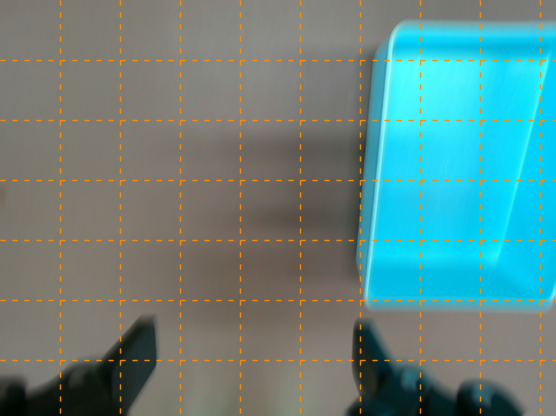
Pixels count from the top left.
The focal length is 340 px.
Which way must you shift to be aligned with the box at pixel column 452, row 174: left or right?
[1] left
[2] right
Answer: [2] right
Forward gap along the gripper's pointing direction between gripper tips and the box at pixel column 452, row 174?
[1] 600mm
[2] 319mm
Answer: [2] 319mm
